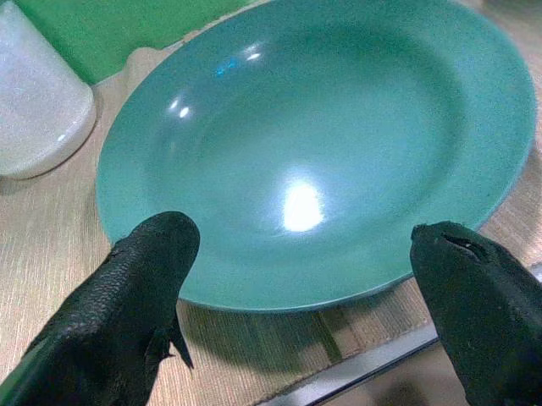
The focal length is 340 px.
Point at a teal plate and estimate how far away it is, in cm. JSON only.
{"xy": [322, 111], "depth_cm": 20.2}
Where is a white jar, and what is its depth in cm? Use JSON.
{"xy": [33, 102], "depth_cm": 24.3}
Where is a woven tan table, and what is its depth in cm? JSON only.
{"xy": [50, 244], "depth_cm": 22.4}
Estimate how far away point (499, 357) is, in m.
0.064
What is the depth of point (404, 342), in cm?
13.3
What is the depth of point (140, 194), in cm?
19.1
